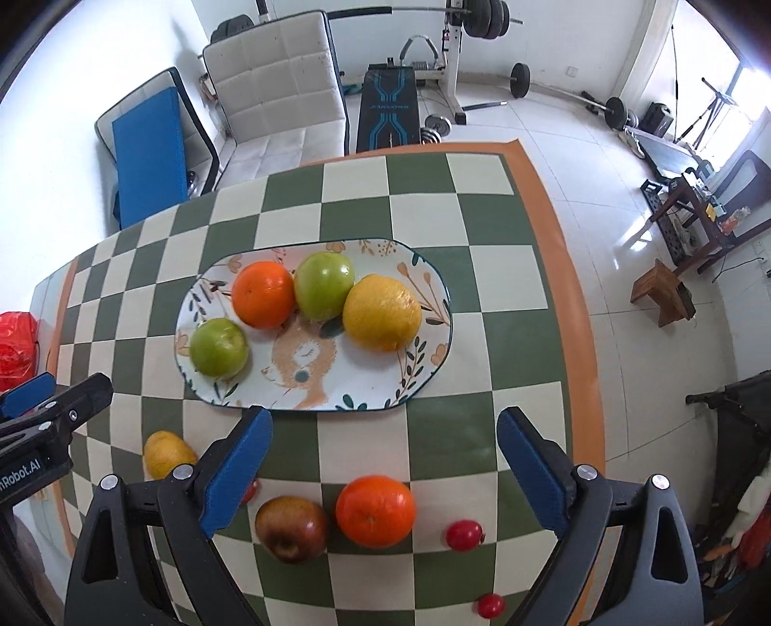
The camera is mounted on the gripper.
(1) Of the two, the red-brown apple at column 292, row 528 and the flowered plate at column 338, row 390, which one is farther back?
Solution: the flowered plate
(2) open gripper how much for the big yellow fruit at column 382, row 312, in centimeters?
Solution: Around 5.9 cm across.
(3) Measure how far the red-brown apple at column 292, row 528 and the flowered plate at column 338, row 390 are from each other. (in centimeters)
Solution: About 12.0 cm.
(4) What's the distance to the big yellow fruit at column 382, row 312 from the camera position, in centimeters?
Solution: About 21.1 cm from the camera.
